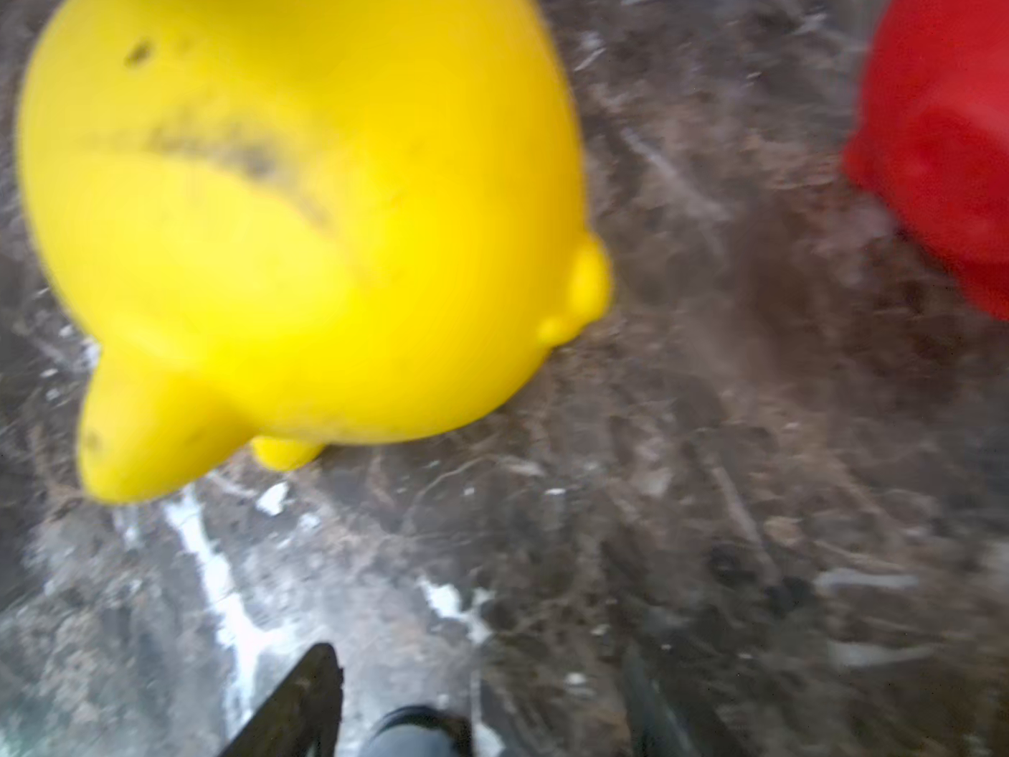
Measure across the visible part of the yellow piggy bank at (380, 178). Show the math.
Physical size ≈ 9.7 cm
Edge pixels: (40, 251), (578, 137)
Apparent size = √((578 − 40)² + (251 − 137)²) = 550 px
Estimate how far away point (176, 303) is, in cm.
7.6
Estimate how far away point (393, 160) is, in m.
0.07
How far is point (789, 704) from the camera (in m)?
0.12
